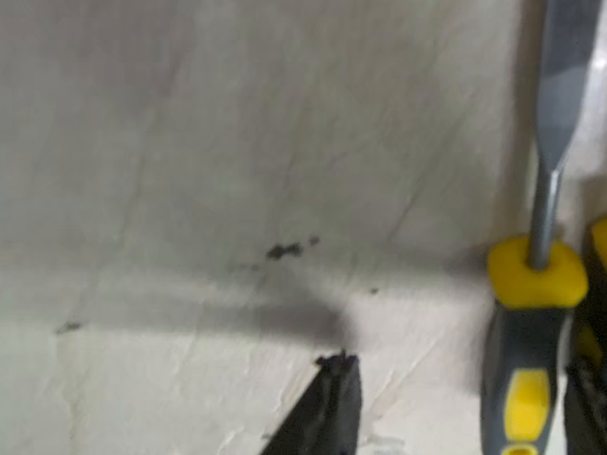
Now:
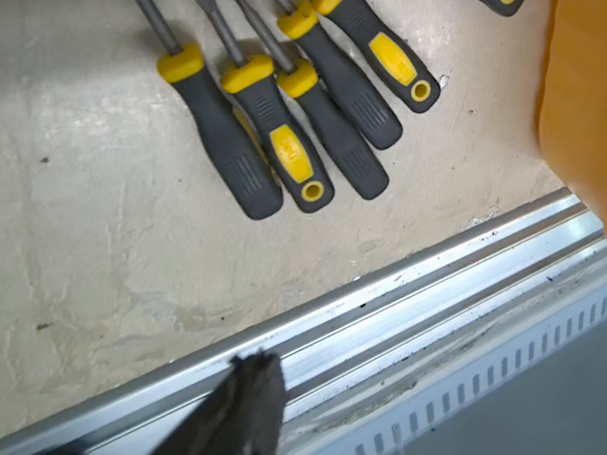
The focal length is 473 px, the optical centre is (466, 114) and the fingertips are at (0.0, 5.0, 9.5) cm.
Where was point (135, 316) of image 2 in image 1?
[363, 453]
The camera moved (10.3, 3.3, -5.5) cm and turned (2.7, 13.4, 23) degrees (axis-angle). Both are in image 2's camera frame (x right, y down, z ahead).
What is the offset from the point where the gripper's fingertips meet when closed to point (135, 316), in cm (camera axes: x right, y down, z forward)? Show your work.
In image 1: (363, 453)
Lens distortion: small
With the camera's turn undone = (363, 453) rotated by (-2.7, -13.4, -23) degrees = (399, 542)
Shift in x = 399 - 135 = 264 px
Pixels from centre = 399 - 466 = -67 px
Depth = (focal length · move right - pixels from centre · move ahead) / shift = (473 · 10.3 - (-67) · (-5.5)) / 264 = (4871.9 - 368.5) / 264 = 4503.4 / 264 = 17.1 cm
Right of the camera ≈ -12.0 cm
Down from the camera ≈ 6.8 cm
Offset = (right, down, depth) - fingertips = (-12.0, 6.8, 17.1) - (0.0, 5.0, 9.5) = (-12.0, 1.8, 7.6) cm
Would the fingertips close on that exact spot? no
